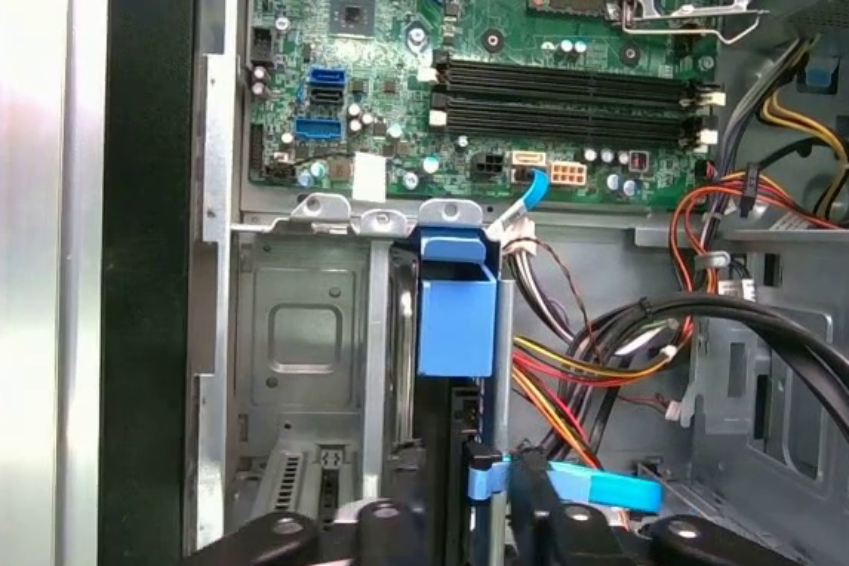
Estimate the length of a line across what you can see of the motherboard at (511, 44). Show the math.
True size ≈ 24.4 cm
Opposite edges: (249, 37), (715, 51)
Apparent size = √((715 − 249)² + (51 − 37)²) = 466 px
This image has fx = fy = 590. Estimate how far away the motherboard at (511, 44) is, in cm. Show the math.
Depth = focal length × true size ÷ apparent size = 590 × 24.4 ÷ 466 = 30.9 cm
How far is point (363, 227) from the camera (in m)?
0.154
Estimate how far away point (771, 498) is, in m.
0.268
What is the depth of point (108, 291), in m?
0.132
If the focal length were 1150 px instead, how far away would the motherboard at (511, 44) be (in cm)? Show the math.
Depth = focal length × true size ÷ apparent size = 1150 × 24.4 ÷ 466 = 60.2 cm
